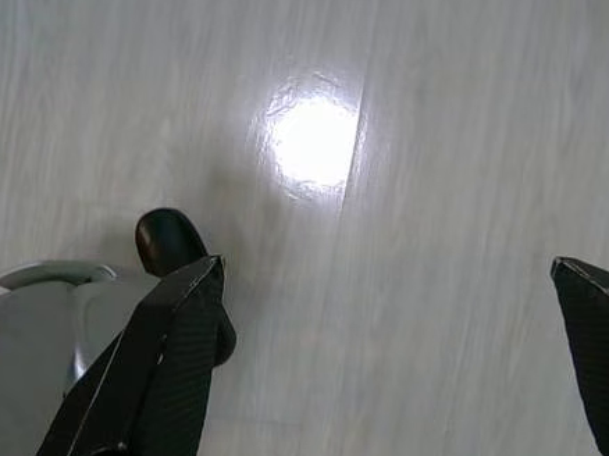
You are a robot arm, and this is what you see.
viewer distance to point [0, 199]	0.631 meters
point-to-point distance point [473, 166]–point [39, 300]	0.523 meters
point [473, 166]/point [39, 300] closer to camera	point [39, 300]
